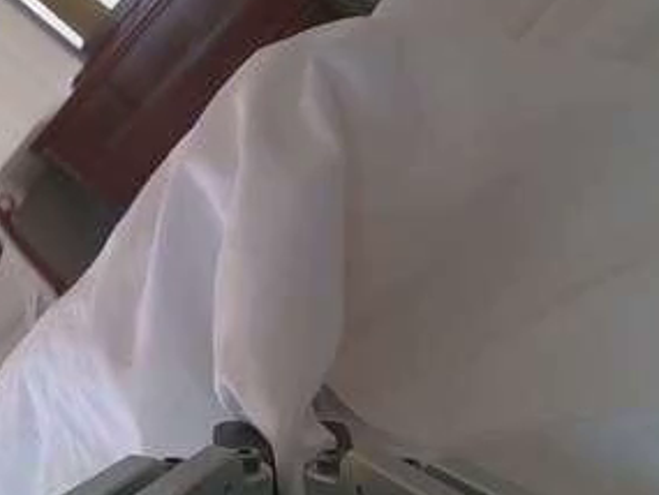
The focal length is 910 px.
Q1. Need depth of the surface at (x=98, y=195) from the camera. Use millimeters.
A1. 3285 mm.

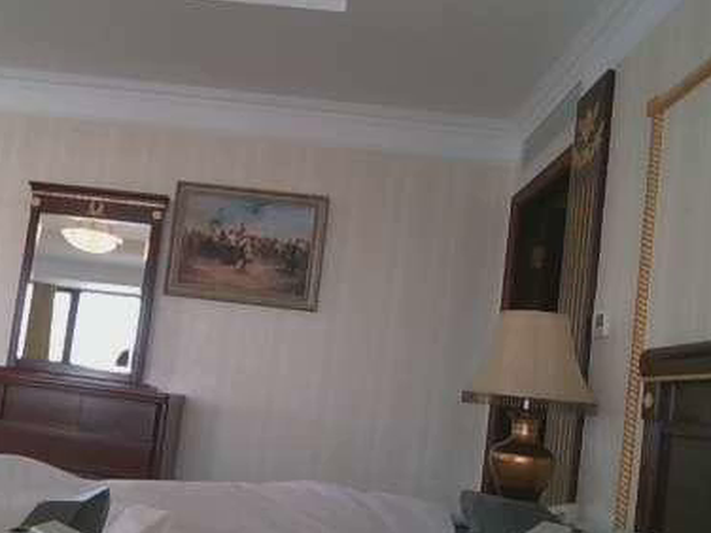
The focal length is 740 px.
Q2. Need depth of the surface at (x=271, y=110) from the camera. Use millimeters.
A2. 3939 mm.

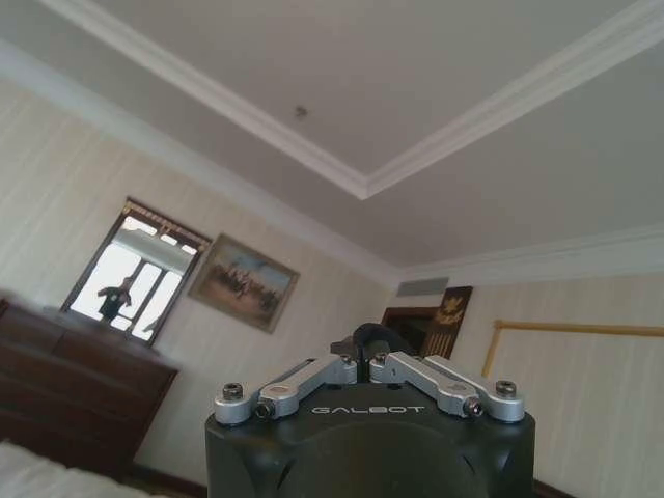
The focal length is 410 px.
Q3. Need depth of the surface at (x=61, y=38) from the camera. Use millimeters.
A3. 2601 mm.

